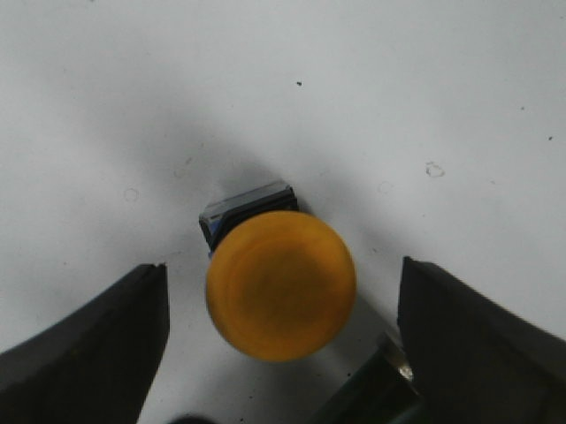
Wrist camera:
Q1. Estimate the camera's range to the yellow button @ (281, 276).
A: 6.7 inches
B: 4.2 inches
A1. B

Q2. Width across the yellow button @ (281, 276), please.
A: 1.5 inches
B: 9.1 inches
C: 2.7 inches
D: 5.0 inches
A2. A

